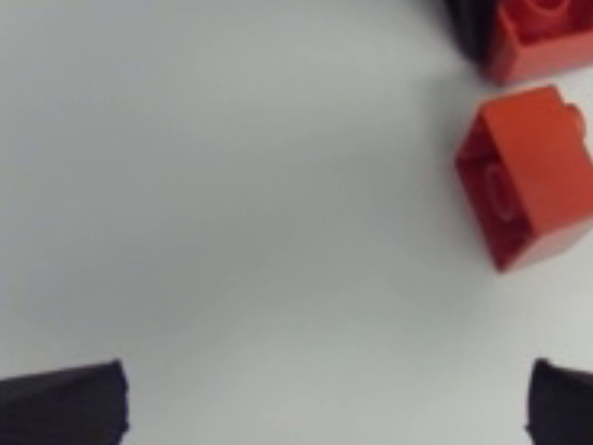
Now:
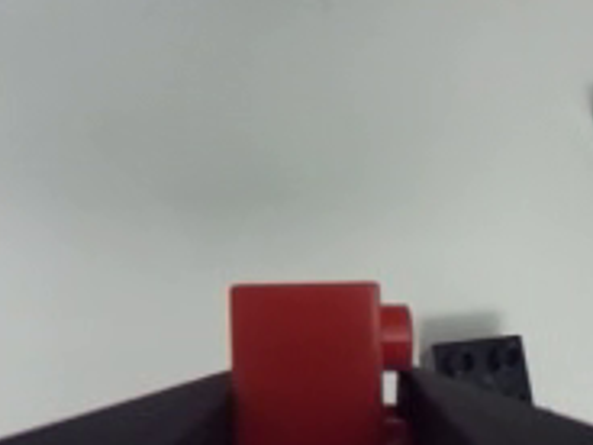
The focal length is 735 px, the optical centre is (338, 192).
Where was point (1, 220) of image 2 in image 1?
[88, 122]
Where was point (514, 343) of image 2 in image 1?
out of view
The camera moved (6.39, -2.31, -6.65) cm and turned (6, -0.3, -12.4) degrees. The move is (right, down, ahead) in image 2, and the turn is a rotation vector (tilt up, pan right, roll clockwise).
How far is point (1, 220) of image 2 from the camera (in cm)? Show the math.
In image 1: (88, 122)
Lens distortion: too large to triangulate
Depth ~ 25.2 cm
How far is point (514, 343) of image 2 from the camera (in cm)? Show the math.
In image 1: out of view, so can't triangulate
Depth ~ 23.3 cm
